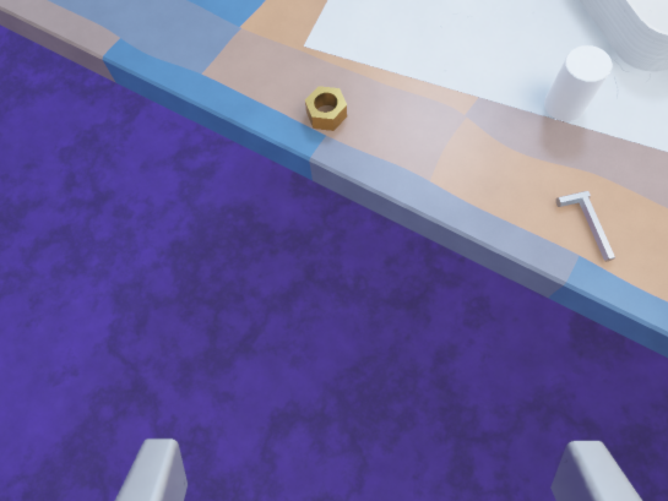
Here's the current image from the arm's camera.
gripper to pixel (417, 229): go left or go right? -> Measured against the claw, pixel (417, 229) lies right.
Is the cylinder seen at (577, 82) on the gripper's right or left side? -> Relative to my fingers, the cylinder seen at (577, 82) is on my right.
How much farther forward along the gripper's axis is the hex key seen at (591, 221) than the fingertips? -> Ignoring sideways offset, the hex key seen at (591, 221) is ahead of the fingertips along the gripper's pointing direction by 230 mm.
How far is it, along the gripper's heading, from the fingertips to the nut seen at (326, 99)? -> For the fingertips to be even with the nut seen at (326, 99), the arm must advance 314 mm.
